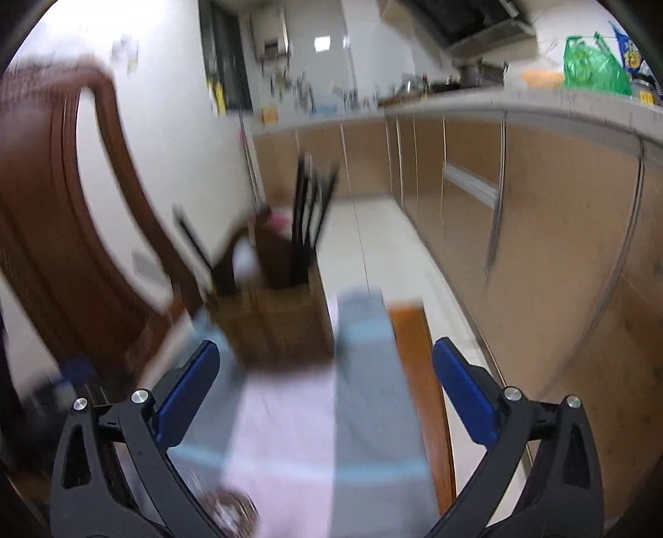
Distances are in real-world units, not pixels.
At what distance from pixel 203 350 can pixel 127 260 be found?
86.2cm

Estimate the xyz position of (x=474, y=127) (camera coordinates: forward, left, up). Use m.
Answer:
(0.582, -0.437, 0.424)

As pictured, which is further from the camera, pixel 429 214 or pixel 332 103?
pixel 332 103

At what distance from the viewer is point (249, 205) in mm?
1797

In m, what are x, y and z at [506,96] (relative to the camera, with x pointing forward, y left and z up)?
(0.366, -0.401, 0.389)

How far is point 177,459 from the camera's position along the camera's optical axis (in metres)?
0.222

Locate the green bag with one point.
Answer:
(594,66)

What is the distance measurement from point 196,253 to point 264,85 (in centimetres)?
257.3

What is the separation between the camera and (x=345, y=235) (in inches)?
65.57

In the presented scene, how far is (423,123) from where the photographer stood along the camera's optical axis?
1.005 m

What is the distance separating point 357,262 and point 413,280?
0.329 metres

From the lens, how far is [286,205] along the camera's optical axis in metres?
2.279

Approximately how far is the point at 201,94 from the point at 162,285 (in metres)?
1.124

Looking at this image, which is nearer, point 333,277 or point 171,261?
point 171,261

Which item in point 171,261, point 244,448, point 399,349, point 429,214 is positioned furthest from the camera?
point 429,214

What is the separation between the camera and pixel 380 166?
6.631 ft

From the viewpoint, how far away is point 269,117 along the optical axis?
2202 mm

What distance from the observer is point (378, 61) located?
64.28 inches
